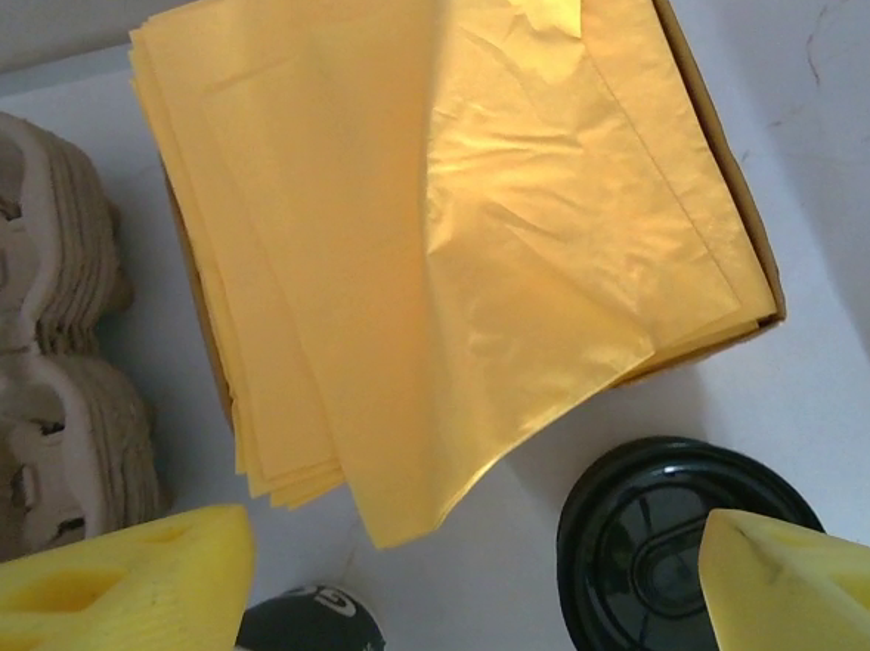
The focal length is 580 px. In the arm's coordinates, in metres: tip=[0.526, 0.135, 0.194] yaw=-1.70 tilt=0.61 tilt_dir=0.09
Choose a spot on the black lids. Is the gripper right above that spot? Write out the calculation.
Black lids: at (672, 551)
Going straight down, the gripper lands at: (532, 451)
Gap right in the image: about 0.052 m
Gap up in the image: about -0.031 m
Image right, in the arm's axes = (cos(yaw), sin(yaw)) = (cos(-1.70), sin(-1.70)) = (-0.129, -0.992)
Image up, in the arm's axes = (-sin(yaw), cos(yaw)) = (0.992, -0.129)
Move = gap right * image right + gap up * image up = 0.052 * (-0.129, -0.992) + (-0.031) * (0.992, -0.129) = (-0.037, -0.048) m
Target = tip + move = (0.526, 0.135) + (-0.037, -0.048) = (0.489, 0.087) m
Length of the move = sqrt((-0.037)^2 + (-0.048)^2) = 0.061 m
Lined up (within 0.02 m)? 0.061 >= 0.02, so no
